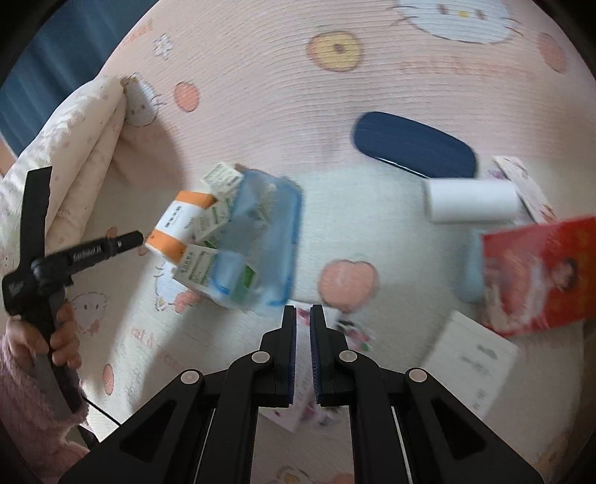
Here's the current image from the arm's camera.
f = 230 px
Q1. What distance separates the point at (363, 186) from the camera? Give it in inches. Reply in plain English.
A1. The estimated depth of the point at (363, 186) from the camera is 9.4 inches.

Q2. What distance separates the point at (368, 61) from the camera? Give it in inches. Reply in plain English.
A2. The estimated depth of the point at (368, 61) from the camera is 7.4 inches.

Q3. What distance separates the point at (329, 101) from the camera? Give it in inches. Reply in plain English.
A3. The estimated depth of the point at (329, 101) from the camera is 9.2 inches.

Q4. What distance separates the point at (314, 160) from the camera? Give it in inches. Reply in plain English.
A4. The estimated depth of the point at (314, 160) from the camera is 11.0 inches.

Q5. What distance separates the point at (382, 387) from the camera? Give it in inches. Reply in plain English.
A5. The estimated depth of the point at (382, 387) from the camera is 2.3 inches.

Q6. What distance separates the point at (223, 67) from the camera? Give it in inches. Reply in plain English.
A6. The estimated depth of the point at (223, 67) from the camera is 8.9 inches.

